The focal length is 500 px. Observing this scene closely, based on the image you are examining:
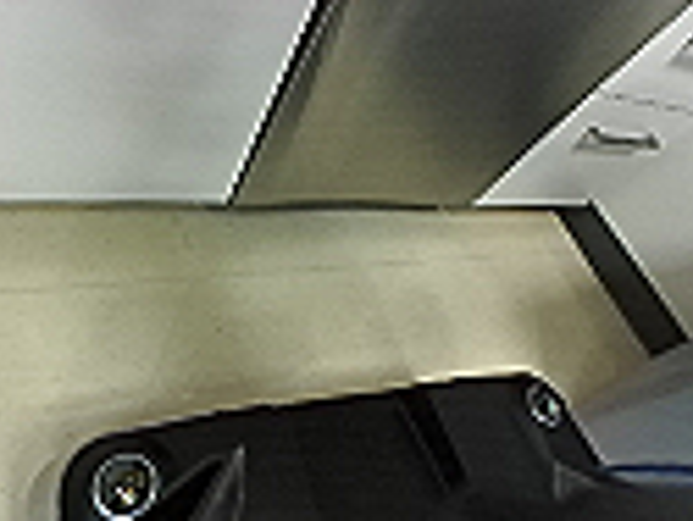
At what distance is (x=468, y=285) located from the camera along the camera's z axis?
124.5cm

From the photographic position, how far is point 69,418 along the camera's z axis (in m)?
0.689

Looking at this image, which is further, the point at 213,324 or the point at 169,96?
the point at 213,324

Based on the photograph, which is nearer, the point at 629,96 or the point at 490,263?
the point at 629,96

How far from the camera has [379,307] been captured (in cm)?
106.8

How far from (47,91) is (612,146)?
48.71 inches

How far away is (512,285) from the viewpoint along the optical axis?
1.328 meters

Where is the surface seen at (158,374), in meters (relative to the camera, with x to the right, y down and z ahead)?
(-0.298, 0.180, 0.775)

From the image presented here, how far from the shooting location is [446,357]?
107.3 cm

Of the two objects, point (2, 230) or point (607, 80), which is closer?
point (2, 230)

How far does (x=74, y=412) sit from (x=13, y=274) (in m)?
0.244

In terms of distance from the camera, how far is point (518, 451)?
0.639 meters

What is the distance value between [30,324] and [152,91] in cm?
39.9

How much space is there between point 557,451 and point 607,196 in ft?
3.648

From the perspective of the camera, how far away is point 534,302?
132.9 centimetres

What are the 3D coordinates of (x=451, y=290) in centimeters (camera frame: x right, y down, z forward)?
(24.8, 7.2, 120.7)

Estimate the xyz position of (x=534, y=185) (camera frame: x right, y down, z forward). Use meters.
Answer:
(0.489, -0.196, 1.339)

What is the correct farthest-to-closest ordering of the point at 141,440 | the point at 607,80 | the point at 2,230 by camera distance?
1. the point at 607,80
2. the point at 2,230
3. the point at 141,440

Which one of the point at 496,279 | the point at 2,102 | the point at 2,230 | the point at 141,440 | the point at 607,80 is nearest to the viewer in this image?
the point at 141,440

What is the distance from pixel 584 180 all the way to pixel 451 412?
3.399 ft

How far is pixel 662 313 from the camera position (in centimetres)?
145.1

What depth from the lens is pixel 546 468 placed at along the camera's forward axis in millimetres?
651

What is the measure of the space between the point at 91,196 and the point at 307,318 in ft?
1.432
